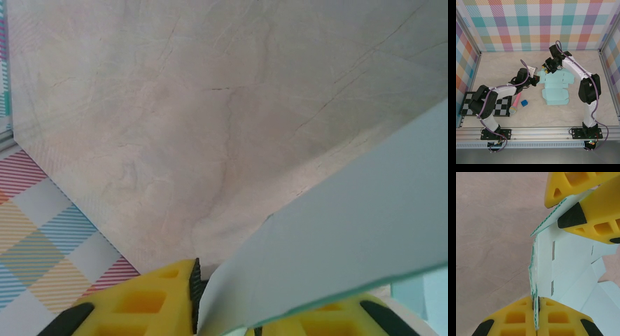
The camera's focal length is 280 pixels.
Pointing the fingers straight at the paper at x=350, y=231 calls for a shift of 27 millimetres right and 34 millimetres up.
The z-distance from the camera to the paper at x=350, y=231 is 60 millimetres.
